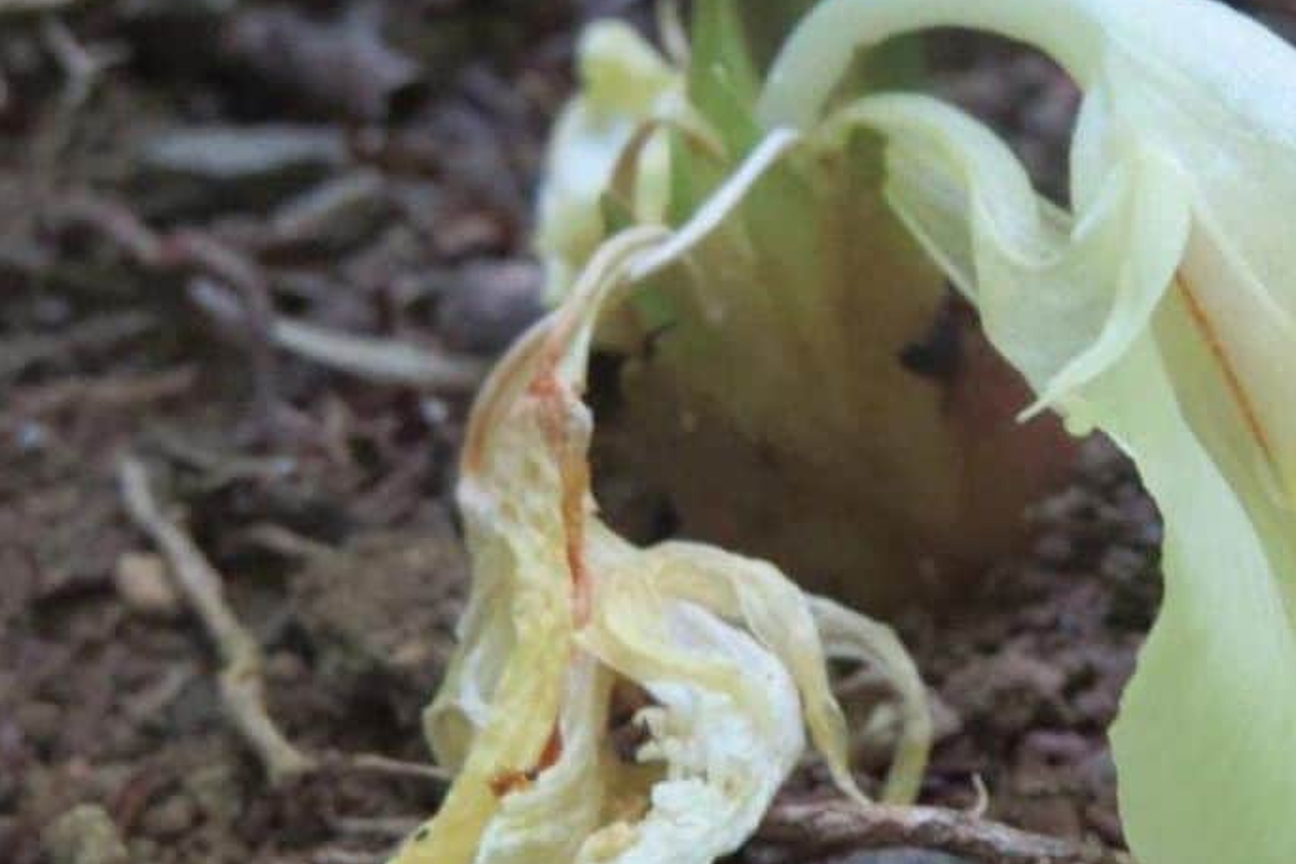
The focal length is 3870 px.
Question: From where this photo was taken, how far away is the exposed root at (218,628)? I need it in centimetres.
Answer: ~21.3 centimetres

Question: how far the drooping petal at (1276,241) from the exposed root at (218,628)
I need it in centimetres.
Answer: ~7.2 centimetres

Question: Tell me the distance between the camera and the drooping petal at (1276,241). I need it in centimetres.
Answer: ~17.2 centimetres

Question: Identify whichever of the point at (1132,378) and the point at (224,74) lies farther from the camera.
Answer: the point at (224,74)

